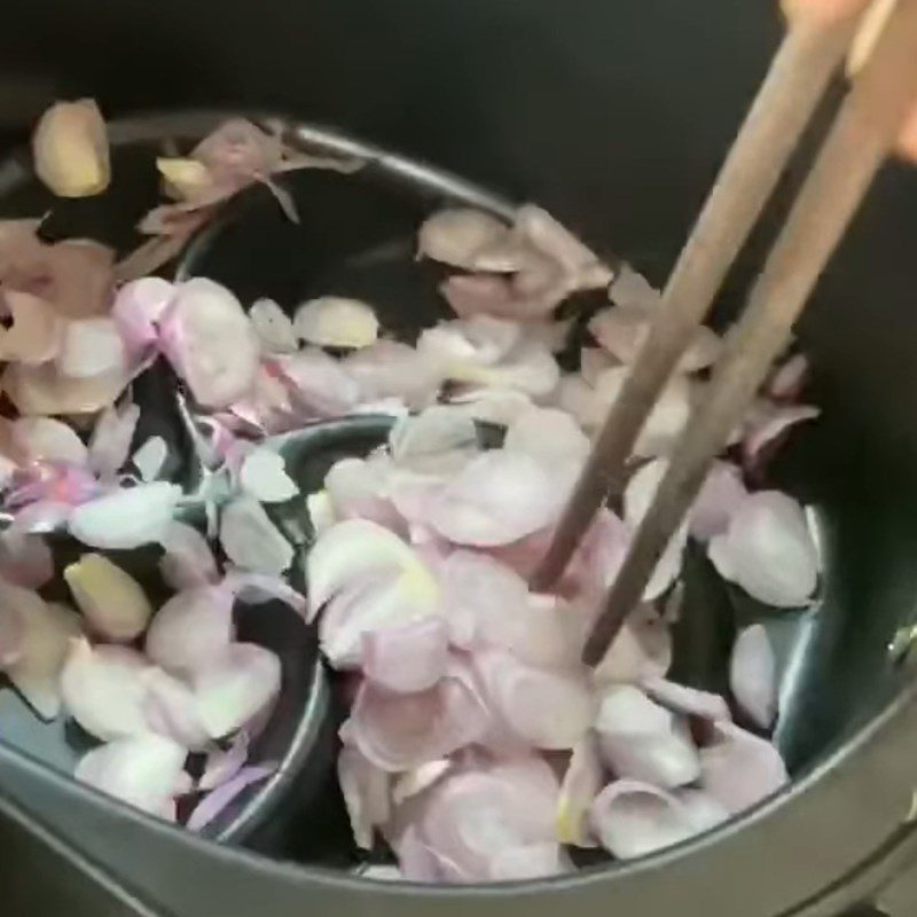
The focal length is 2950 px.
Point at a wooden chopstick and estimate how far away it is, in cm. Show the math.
Location: (706, 264)
Opposite edges: (541, 589), (853, 16)
Size in pixels = √((853 - 541)² + (589 - 16)²) = 652 px
Actual size ≈ 13.0 cm
Distance from the camera = focal length × actual size / size in pixels = 2950 × 13.0 / 652 = 58.8 cm
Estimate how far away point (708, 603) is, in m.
0.721
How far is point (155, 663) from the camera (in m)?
0.686
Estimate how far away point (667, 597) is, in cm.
70.9
